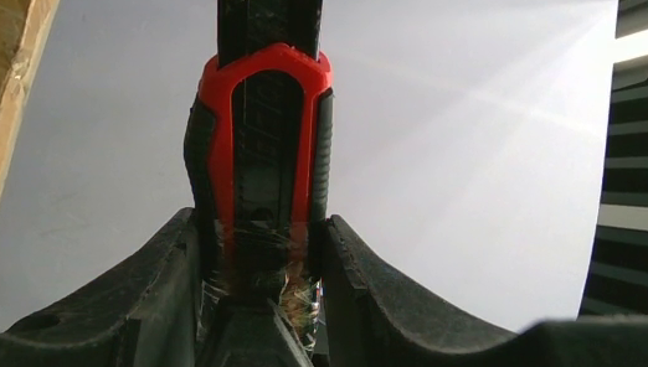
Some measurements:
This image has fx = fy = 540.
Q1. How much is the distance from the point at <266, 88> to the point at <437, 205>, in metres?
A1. 0.752 metres

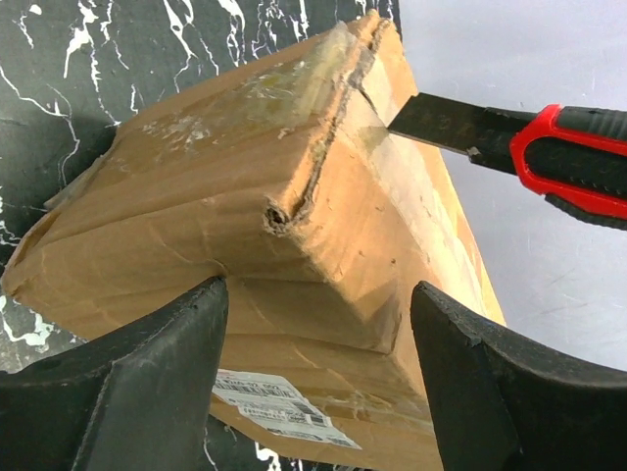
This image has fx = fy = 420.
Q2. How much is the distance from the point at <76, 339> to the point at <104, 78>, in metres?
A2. 0.176 metres

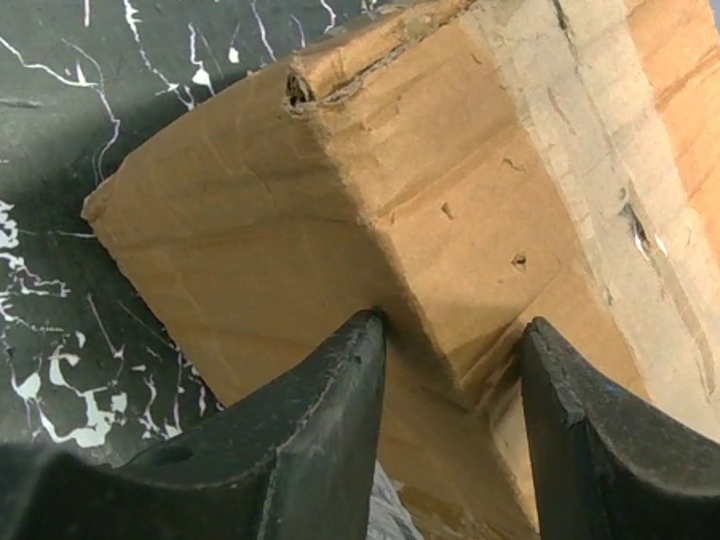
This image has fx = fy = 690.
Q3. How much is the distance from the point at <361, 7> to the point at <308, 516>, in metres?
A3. 0.350 metres

